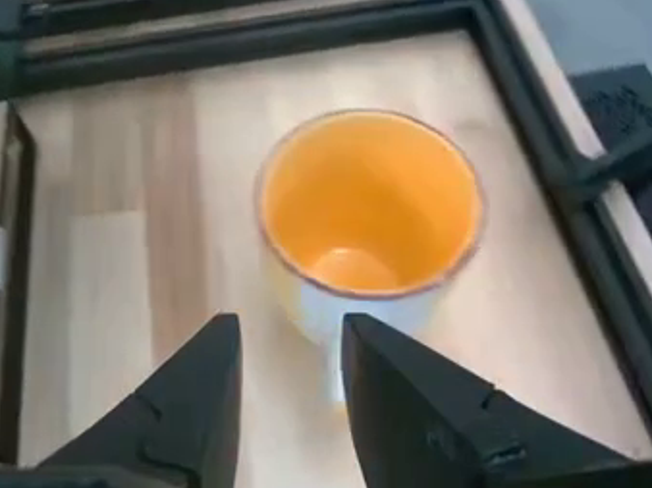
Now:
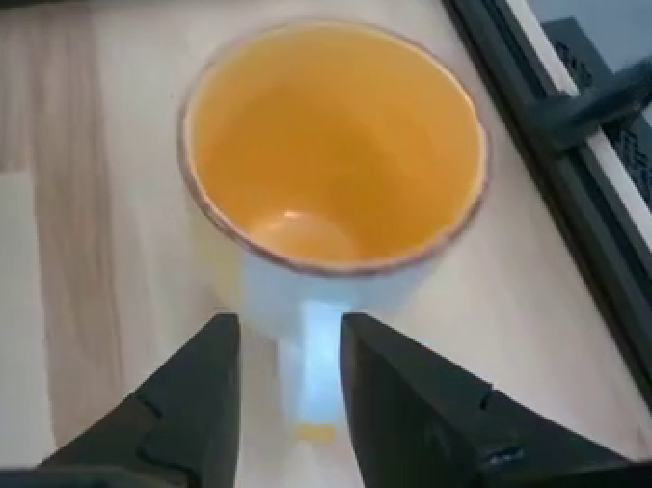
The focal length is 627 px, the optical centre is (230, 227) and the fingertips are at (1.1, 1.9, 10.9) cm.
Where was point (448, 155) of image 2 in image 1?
[457, 213]
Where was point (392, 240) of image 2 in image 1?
[417, 272]
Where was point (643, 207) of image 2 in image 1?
[651, 252]
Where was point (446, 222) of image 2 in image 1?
[446, 264]
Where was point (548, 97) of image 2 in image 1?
[569, 158]
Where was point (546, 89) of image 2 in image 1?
[568, 151]
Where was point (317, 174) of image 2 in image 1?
[364, 222]
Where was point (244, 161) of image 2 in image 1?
[306, 212]
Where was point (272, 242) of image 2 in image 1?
[323, 272]
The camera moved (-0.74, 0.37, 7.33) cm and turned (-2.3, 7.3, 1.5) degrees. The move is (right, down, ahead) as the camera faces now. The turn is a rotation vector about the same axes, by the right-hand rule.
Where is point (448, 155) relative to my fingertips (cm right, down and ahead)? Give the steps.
Same point in image 1: (457, 213)
Lens distortion: small
Corrected for the turn = (457, 213) rotated by (2.3, -7.3, -1.5) degrees = (370, 184)
Disparity in x = 370 - 448 = -78 px
Pixels from centre = 370 - 230 = 140 px
Depth = (focal length * move right - pixels from centre * move ahead) / disparity = (627 * (-0.74) - 140 * 7.33) / (-78) = (-463.98 - 1026.2) / (-78) = -1490.18 / (-78) = 19.1 cm
Right of the camera = (x - centre x) * depth / focal length = (448 - 230) * 19.1 / 627 = 6.6 cm
Down from the camera = (y - centre y) * depth / focal length = (155 - 227) * 19.1 / 627 = -2.2 cm
From the fingertips = (right, down, depth) - fingertips = (6.6, -2.2, 19.1) - (1.1, 1.9, 10.9) = (5.5, -4.1, 8.2) cm
Between the fingers? no
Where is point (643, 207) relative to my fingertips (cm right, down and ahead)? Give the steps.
Same point in image 1: (651, 252)
Lens distortion: small
Corrected for the turn = (651, 252) rotated by (2.3, -7.3, -1.5) degrees = (544, 217)
Disparity in x = 544 - 643 = -99 px
Pixels from centre = 544 - 230 = 314 px
Depth = (focal length * move right - pixels from centre * move ahead) / disparity = (627 * (-0.74) - 314 * 7.33) / (-99) = (-463.98 - 2301.62) / (-99) = -2765.6 / (-99) = 27.9 cm
Right of the camera: about 18.6 cm
Down from the camera: about -0.9 cm
From the fingertips = (right, down, depth) - fingertips = (18.6, -0.9, 27.9) - (1.1, 1.9, 10.9) = (17.5, -2.8, 17.0) cm
Between the fingers? no
